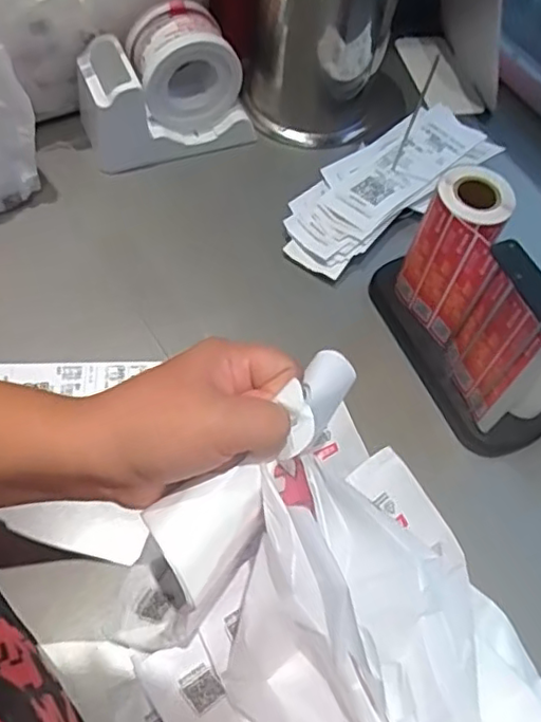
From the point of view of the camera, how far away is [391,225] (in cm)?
58.9

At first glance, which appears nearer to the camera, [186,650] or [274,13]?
[186,650]

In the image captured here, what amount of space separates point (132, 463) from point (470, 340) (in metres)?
0.28

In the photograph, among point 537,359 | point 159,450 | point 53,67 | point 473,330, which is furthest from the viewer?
point 53,67

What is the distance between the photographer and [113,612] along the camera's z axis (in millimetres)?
406

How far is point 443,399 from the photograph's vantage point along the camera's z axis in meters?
0.51

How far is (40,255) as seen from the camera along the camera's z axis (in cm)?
61.1

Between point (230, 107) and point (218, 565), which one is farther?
point (230, 107)

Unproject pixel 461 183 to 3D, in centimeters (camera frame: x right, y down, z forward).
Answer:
(13.2, -12.3, 45.3)

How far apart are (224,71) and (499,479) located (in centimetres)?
48.4

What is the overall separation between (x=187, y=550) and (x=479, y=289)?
277mm

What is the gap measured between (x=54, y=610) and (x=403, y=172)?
46.0 centimetres

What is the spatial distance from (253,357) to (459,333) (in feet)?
0.78

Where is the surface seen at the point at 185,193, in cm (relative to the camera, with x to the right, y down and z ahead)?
(-8.2, -16.1, 62.8)

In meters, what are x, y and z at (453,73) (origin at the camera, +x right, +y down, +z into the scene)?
(0.204, -0.321, 0.725)

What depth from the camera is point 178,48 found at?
548mm

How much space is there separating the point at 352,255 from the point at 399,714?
36.1cm

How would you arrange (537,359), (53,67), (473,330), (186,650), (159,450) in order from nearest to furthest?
(159,450)
(186,650)
(537,359)
(473,330)
(53,67)

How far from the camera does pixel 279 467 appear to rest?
0.30 m

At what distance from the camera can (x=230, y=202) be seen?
2.082ft

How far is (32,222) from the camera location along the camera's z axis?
582mm

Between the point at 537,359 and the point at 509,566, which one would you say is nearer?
the point at 537,359

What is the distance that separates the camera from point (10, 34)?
0.54m
